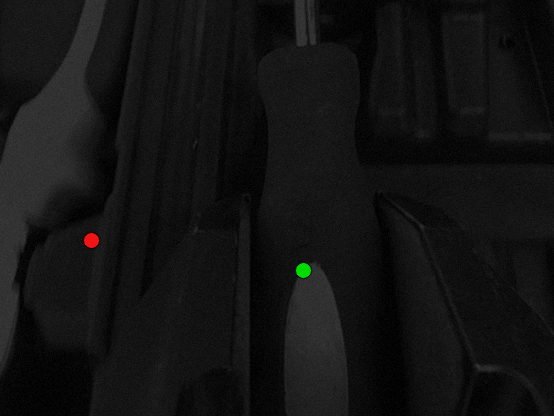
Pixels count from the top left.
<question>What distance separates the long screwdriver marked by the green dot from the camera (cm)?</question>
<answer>~7.6cm</answer>
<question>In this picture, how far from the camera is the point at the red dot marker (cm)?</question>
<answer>~10.2cm</answer>
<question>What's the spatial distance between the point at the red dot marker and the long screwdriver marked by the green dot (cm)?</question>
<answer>~4.6cm</answer>
